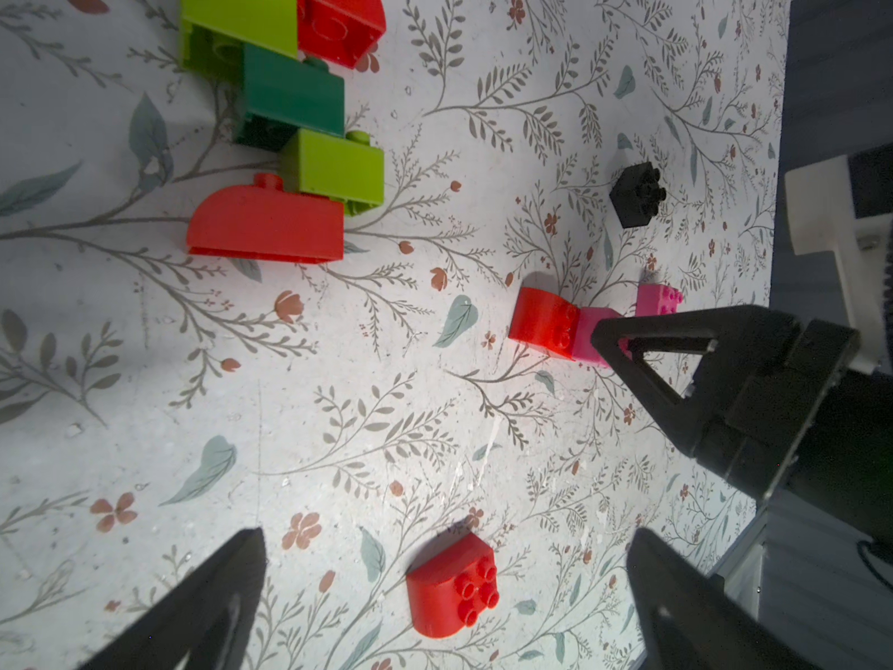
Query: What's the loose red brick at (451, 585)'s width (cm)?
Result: 5.2 cm
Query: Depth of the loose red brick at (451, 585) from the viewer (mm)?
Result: 199 mm
